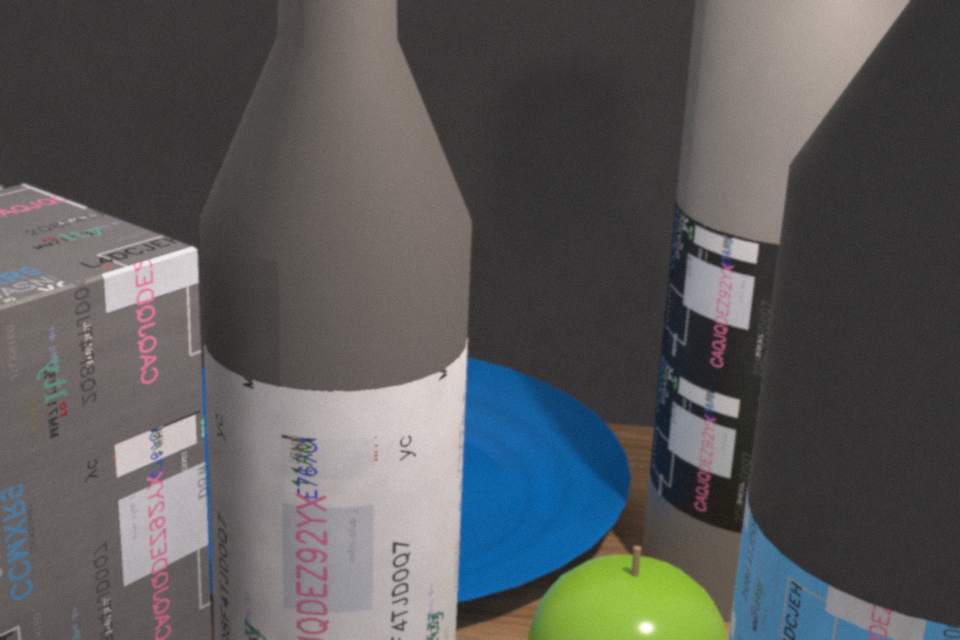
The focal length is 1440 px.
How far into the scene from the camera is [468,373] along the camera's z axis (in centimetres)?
71.5

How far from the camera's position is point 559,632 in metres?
0.461

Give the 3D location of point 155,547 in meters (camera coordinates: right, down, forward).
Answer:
(-0.084, 0.059, 0.374)

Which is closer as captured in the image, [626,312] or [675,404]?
[675,404]

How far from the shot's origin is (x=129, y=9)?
0.997 m

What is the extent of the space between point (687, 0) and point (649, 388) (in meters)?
0.284

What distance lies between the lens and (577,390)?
3.501ft

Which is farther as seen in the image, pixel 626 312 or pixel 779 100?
pixel 626 312

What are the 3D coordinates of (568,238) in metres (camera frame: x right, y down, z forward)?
(0.063, -0.058, 1.023)

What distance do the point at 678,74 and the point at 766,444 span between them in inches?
27.12

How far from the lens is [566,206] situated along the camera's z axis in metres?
1.014

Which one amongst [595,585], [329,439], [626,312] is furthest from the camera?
[626,312]

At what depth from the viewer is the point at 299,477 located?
0.395 m

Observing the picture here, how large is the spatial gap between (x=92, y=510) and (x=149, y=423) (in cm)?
2.5

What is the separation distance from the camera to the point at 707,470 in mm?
538

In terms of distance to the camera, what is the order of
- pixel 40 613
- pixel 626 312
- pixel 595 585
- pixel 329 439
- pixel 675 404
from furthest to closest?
pixel 626 312 > pixel 675 404 > pixel 595 585 > pixel 329 439 > pixel 40 613

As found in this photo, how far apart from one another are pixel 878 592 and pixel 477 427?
402 millimetres

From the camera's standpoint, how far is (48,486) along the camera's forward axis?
0.341m

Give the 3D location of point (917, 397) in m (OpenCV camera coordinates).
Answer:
(0.083, 0.015, 0.273)

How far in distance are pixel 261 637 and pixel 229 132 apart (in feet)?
2.142

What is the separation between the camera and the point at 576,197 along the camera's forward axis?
1.011 meters

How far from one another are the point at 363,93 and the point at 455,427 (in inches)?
4.02
